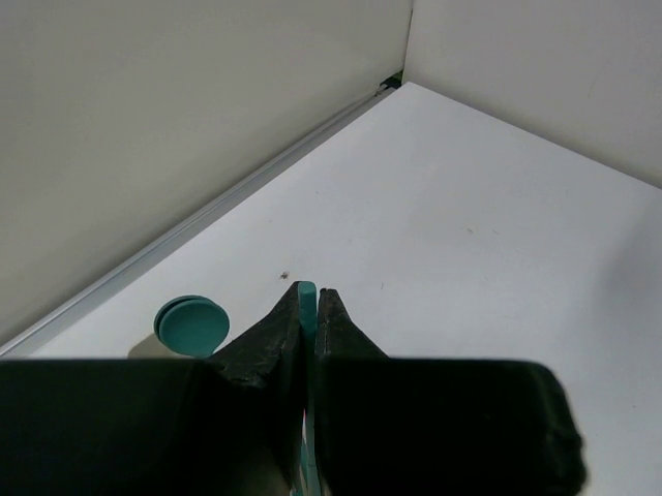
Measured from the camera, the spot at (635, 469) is 407 millimeters away.
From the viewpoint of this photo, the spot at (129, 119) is 467 millimeters away.
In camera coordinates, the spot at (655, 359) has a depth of 478 millimeters.
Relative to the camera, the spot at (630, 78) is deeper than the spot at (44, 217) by 151 millimeters.
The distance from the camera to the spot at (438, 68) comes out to 803 millimeters.
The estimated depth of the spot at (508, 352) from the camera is 481 millimeters.
